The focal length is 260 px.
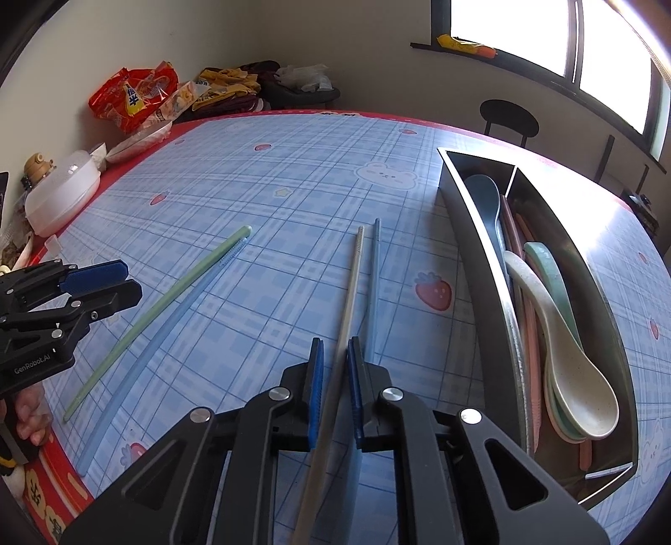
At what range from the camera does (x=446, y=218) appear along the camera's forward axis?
0.203 m

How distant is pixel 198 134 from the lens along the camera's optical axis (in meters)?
0.436

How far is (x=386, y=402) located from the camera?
75mm

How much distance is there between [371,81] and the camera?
0.888 meters

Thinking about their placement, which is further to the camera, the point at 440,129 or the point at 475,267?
the point at 440,129

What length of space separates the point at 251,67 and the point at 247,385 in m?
1.196

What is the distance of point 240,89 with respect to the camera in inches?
26.73

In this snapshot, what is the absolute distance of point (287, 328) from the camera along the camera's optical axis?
0.143 m

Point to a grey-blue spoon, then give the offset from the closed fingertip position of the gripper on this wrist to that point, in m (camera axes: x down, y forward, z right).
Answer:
(482, 189), offset (-0.119, 0.069, 0.136)

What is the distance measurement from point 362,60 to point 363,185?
105.0cm

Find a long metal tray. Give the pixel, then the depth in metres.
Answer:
(474, 256), 0.140 metres

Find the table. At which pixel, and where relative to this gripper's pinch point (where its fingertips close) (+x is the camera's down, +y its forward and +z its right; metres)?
[294, 176], offset (-0.145, 0.128, -0.043)

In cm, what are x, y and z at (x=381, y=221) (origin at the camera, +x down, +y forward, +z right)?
(-4.6, 20.1, 3.8)

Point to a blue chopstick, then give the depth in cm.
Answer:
[373,285], 15.9 cm

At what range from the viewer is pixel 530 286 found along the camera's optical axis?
0.399 feet

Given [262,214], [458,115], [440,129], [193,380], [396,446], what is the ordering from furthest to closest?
[458,115], [440,129], [262,214], [193,380], [396,446]

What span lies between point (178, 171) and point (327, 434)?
0.386 meters

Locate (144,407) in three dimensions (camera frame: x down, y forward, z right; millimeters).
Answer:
(76, 108, -113)

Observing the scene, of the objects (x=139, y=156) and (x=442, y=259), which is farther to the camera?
(x=139, y=156)

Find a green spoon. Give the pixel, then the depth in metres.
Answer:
[545, 264], 0.129 metres

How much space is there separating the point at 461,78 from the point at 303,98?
2.205 ft

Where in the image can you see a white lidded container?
[63, 189]

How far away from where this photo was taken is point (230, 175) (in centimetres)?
27.5
